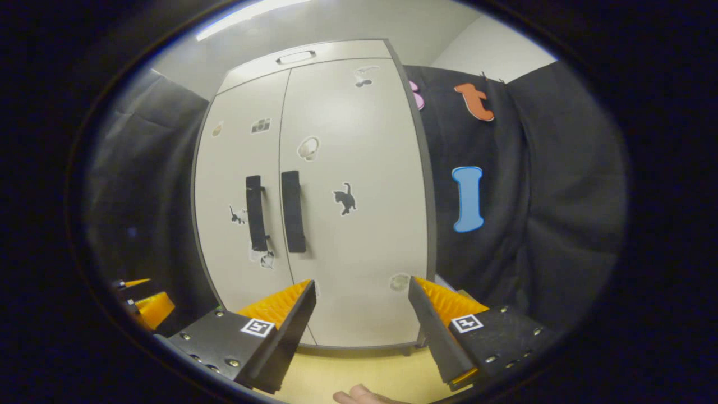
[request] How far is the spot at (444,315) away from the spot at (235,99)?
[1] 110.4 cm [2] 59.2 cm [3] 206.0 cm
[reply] [2]
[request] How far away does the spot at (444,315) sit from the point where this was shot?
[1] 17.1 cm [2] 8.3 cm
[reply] [2]
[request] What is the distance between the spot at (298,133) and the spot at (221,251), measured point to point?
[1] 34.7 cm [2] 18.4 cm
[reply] [1]
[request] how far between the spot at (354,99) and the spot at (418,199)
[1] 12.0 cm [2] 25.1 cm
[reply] [2]
